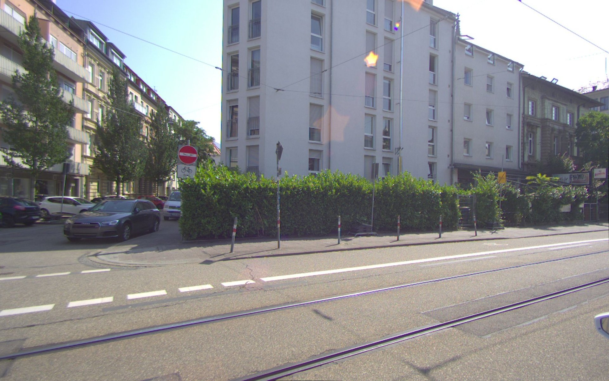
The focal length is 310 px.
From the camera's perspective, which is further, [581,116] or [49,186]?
[581,116]

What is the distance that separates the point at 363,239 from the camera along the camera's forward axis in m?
11.0

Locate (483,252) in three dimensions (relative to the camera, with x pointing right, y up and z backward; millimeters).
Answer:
(4959, -1612, -8769)

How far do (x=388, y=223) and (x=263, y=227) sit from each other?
5.87 m

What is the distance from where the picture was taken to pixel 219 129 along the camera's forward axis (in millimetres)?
18591

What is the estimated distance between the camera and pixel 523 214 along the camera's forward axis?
20.1 meters

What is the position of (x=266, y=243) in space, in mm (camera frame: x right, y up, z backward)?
(-1217, -1494, -9478)

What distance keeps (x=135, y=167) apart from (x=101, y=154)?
122 inches

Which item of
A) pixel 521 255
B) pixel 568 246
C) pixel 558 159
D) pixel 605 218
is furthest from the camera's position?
pixel 558 159

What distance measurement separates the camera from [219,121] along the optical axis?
1858 cm

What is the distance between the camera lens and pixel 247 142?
1775cm

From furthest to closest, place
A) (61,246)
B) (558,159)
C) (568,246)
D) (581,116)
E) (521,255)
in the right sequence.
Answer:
(581,116) > (558,159) > (568,246) > (61,246) > (521,255)

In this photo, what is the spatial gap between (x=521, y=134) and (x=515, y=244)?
26563 mm

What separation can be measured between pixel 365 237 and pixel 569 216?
67.8 ft

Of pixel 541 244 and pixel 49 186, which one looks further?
pixel 49 186

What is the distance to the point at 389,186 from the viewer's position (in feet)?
46.6

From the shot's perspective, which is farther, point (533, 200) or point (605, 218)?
point (605, 218)

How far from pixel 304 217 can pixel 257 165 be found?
6.58 metres

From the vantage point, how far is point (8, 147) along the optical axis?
20.4 metres

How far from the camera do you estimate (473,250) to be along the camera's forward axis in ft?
29.6

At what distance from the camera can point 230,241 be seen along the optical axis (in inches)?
333

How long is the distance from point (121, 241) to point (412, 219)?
1178 cm

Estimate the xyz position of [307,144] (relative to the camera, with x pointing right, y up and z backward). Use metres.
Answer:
(0.02, 2.75, -18.70)
